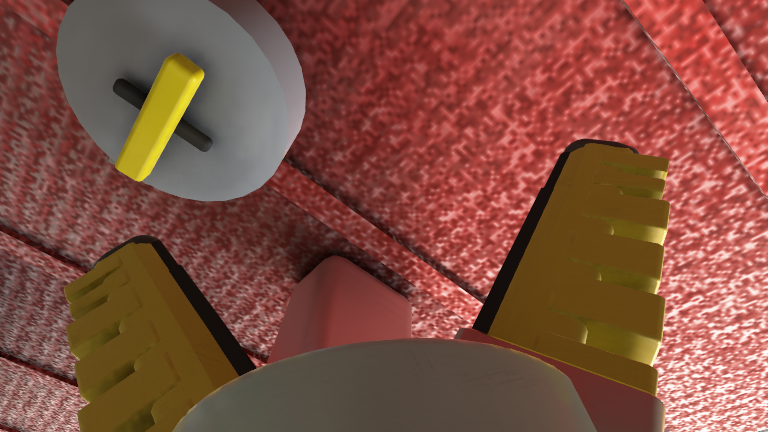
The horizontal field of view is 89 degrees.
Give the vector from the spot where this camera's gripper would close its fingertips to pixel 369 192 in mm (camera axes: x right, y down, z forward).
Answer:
(-3, -18, 111)

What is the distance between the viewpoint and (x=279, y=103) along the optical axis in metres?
0.133

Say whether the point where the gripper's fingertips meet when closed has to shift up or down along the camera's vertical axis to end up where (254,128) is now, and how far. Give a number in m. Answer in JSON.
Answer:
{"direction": "up", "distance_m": 0.035}

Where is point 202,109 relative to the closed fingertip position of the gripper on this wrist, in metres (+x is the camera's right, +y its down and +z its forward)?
(-0.057, -0.040, 0.015)

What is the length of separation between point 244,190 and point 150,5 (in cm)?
6.7

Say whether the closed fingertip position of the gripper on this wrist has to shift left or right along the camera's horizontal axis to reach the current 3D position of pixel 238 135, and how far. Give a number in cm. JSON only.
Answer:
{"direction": "left", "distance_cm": 4.6}

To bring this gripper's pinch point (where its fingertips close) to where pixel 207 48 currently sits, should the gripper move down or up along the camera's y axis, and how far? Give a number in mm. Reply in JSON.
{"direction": "up", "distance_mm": 56}

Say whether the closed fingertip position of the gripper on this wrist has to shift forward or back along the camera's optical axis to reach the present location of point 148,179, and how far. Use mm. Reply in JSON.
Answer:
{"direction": "forward", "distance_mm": 36}

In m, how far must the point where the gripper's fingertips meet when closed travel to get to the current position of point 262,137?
0.053

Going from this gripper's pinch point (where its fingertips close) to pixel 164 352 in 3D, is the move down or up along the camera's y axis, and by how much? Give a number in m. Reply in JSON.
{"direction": "down", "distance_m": 0.022}

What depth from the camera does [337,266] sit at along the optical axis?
0.799ft

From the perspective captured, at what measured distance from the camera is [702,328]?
27.7cm

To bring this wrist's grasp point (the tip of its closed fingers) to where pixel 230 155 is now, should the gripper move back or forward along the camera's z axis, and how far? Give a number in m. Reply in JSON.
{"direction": "forward", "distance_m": 0.025}

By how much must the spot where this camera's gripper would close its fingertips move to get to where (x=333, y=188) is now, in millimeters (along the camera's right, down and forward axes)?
(-24, -20, 112)

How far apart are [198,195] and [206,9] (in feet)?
0.232

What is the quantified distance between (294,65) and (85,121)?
7.8cm

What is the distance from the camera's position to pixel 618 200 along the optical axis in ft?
0.264

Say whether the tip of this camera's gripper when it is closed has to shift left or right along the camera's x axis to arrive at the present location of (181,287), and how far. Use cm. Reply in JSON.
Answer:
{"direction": "left", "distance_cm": 4.2}

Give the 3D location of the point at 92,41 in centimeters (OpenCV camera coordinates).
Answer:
(-9.2, -5.5, 12.2)

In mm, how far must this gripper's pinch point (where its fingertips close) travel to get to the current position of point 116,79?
97
